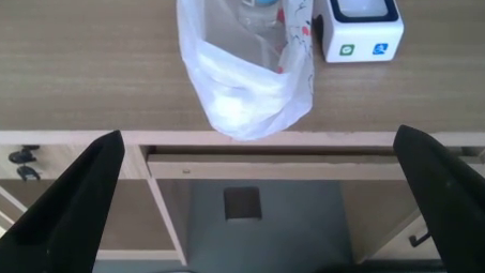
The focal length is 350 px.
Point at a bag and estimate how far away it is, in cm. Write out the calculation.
Position in the image: (249, 69)
Edge pixels: (180, 48), (312, 48)
Size in pixels = 312 - 180 = 132 px
True size ≈ 13.0 cm
Distance = focal length * true size / size in pixels = 350 * 13.0 / 132 = 34.5 cm
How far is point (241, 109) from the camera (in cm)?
34.8
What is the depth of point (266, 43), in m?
0.481
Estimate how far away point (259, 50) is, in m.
0.475
